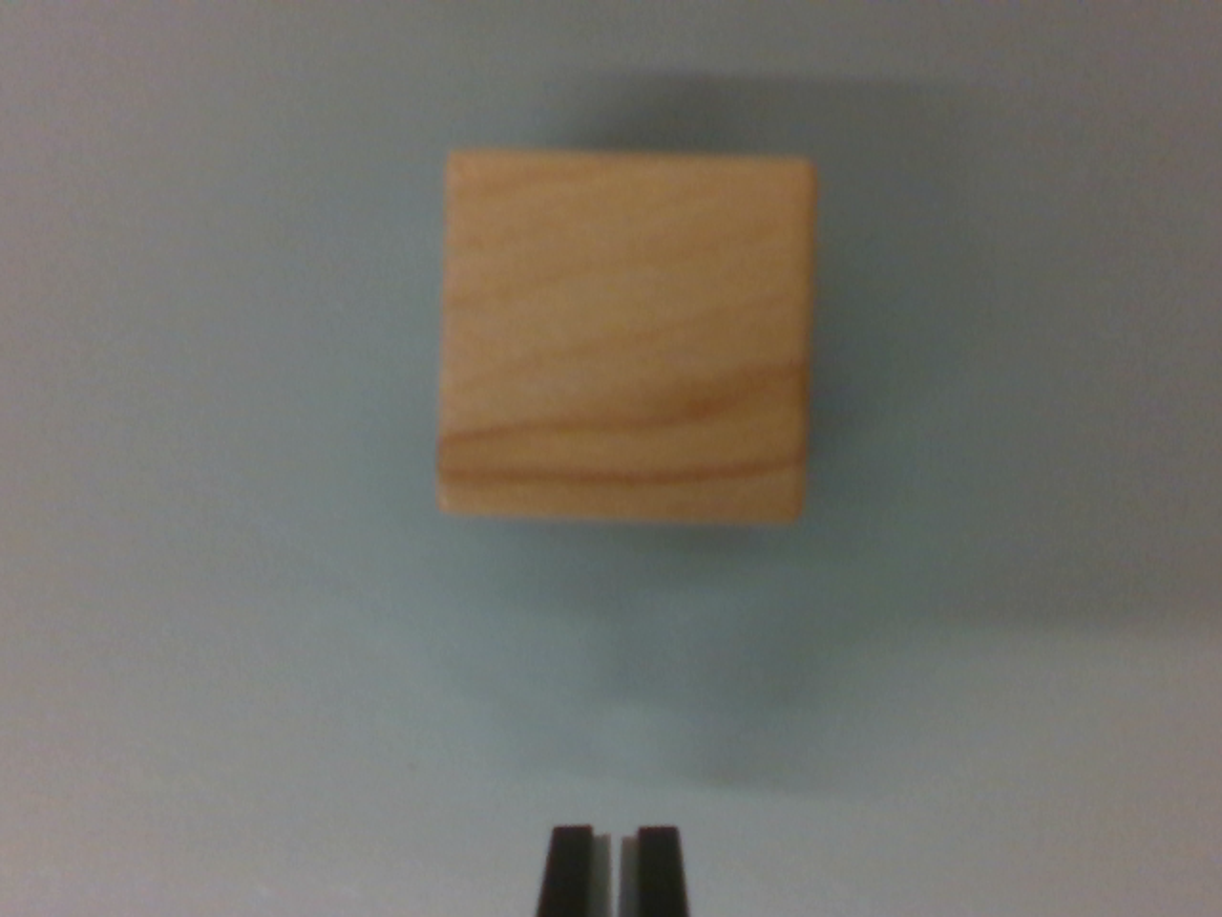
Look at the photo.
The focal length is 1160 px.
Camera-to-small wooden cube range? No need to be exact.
14 cm
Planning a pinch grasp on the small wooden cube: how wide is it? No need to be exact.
4 cm
